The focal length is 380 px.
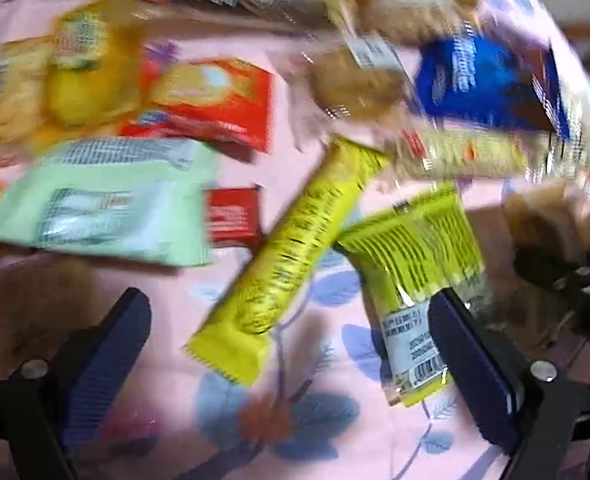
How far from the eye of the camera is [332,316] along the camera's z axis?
0.189 metres

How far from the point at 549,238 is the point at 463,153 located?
0.232 feet

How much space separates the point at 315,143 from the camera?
8.54 inches

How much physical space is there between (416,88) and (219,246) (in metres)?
0.169

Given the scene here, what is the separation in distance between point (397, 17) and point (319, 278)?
0.605 ft

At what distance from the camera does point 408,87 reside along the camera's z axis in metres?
0.218

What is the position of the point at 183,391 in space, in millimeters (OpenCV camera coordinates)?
(-52, 73, 167)

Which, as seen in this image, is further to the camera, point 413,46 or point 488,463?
point 413,46

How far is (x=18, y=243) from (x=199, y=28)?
0.187m

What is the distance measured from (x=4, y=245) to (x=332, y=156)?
0.609ft

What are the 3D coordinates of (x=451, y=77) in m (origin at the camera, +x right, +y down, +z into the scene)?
(0.105, -0.104, 0.222)

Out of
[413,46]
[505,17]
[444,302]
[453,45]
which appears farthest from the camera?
[505,17]

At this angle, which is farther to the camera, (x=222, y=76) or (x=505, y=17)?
(x=505, y=17)

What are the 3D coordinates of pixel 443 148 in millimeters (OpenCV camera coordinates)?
(84, -50, 201)

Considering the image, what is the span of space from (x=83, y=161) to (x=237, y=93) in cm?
8.8

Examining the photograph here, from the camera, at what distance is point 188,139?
193 millimetres

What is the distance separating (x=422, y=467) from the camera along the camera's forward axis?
0.171 m

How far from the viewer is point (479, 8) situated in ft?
0.953

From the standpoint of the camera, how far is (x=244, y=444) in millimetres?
164

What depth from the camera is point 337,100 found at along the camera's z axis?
212 millimetres

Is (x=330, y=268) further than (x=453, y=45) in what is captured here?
No

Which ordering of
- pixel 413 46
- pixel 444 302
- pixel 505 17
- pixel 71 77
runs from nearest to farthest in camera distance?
pixel 444 302 → pixel 71 77 → pixel 413 46 → pixel 505 17

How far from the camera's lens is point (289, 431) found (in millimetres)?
170
